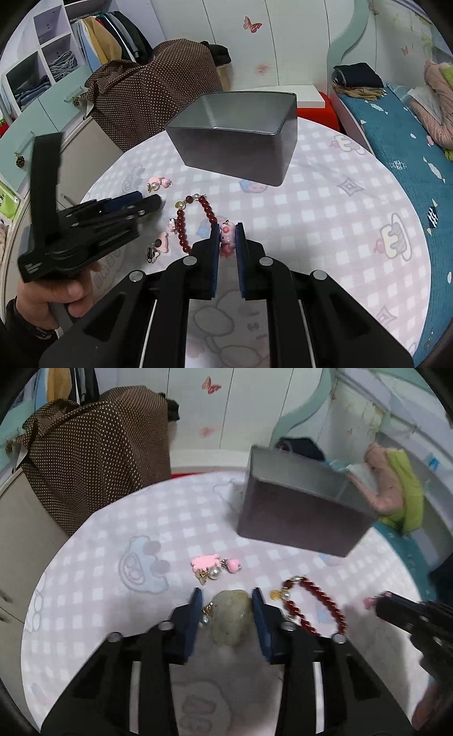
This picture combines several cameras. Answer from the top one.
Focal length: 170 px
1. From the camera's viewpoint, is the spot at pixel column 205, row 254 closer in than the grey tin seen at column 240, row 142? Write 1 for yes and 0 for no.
1
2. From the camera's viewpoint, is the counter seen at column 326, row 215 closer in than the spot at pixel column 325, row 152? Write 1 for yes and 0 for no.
1
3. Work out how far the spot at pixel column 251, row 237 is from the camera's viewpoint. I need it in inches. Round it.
Approximately 6 in.
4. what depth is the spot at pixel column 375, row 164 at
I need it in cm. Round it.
Approximately 16 cm.
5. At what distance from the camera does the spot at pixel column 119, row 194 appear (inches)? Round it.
Approximately 10 in.
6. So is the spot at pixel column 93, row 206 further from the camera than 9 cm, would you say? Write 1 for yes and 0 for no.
1
